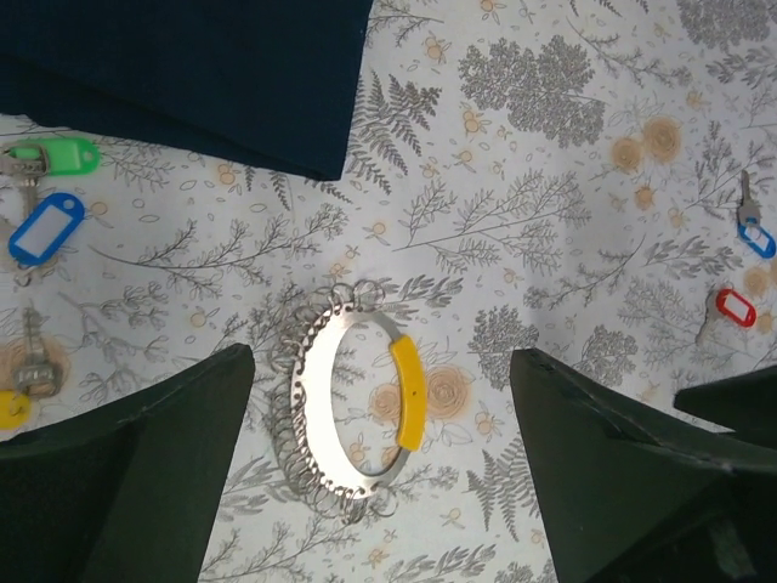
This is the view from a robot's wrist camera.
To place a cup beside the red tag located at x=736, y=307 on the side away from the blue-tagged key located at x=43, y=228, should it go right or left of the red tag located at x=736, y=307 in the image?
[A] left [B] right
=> [B] right
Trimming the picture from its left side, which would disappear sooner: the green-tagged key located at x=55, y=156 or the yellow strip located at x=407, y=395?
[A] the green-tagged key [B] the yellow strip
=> [A] the green-tagged key
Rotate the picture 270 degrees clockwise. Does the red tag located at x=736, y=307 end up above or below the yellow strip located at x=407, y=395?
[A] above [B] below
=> [A] above
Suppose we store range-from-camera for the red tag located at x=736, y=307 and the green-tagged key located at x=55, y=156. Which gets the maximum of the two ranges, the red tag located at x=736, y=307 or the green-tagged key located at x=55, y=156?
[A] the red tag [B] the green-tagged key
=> [A] the red tag
